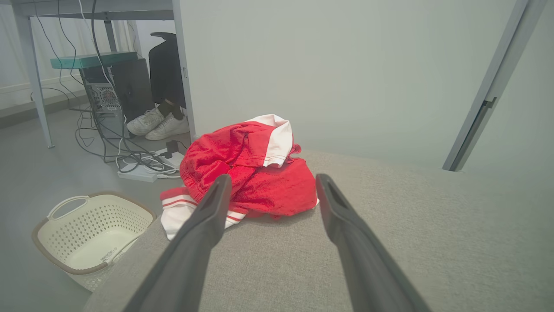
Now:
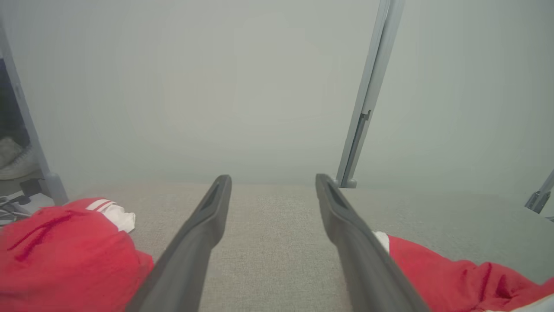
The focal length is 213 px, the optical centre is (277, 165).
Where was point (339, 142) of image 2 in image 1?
[452, 128]
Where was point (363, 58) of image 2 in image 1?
[497, 39]
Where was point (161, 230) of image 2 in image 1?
hidden
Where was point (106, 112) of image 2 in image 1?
[244, 86]
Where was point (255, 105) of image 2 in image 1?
[369, 85]
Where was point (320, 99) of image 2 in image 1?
[440, 81]
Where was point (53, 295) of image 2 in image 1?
[269, 187]
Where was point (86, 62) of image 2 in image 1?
[237, 45]
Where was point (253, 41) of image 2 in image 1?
[379, 23]
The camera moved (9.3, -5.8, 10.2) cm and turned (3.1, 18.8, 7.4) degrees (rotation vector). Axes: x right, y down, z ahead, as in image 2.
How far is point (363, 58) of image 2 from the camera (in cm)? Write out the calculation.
Match in image 1: (497, 39)
Lens distortion: too large to triangulate
Depth by eye ≈ 61.7 cm
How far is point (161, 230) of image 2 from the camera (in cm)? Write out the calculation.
Match in image 1: hidden, so can't triangulate
Depth by eye ≈ 30.7 cm
